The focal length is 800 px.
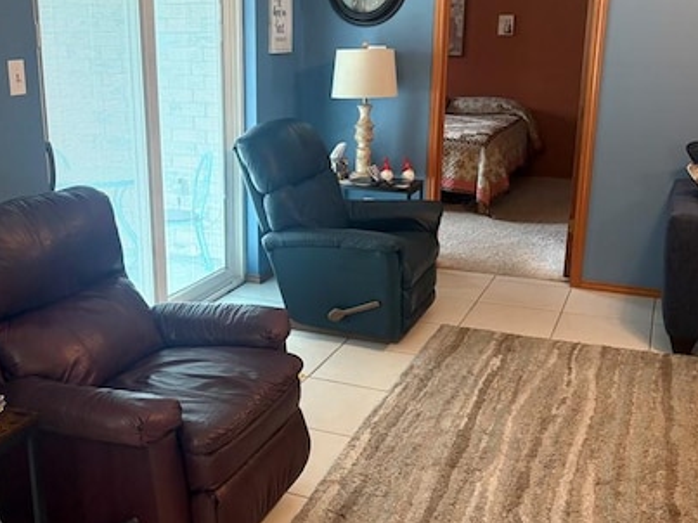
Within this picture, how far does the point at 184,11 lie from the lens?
3.92 m

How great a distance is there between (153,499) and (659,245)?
3.45 m

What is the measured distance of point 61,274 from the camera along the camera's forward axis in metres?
2.35

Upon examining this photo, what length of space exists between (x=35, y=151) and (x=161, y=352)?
924mm

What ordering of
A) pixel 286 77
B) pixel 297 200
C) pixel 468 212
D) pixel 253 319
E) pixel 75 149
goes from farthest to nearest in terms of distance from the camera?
pixel 468 212, pixel 286 77, pixel 297 200, pixel 75 149, pixel 253 319

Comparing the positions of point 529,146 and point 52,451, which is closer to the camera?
point 52,451

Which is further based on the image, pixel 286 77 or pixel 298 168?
pixel 286 77

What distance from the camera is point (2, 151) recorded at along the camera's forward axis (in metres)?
2.72

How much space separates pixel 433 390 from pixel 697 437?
3.24 ft

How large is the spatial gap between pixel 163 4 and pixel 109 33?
1.60 ft

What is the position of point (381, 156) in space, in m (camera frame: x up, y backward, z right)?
(0.66, -5.08, 0.20)

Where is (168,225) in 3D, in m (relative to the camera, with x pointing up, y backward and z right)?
(0.18, -3.98, -0.91)

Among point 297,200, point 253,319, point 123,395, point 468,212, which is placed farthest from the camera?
point 468,212

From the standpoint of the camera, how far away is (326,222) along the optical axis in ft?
13.3

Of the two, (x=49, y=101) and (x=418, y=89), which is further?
(x=418, y=89)

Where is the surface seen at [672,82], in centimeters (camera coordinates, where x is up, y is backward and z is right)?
(94, -435, 169)

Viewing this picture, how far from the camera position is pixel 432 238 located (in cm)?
409

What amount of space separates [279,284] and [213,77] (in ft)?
4.03

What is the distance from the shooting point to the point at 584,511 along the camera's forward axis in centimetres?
258

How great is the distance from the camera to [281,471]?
2420 millimetres

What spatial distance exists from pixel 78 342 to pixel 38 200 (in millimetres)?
460

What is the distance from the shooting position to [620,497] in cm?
266

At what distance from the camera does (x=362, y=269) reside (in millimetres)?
3662
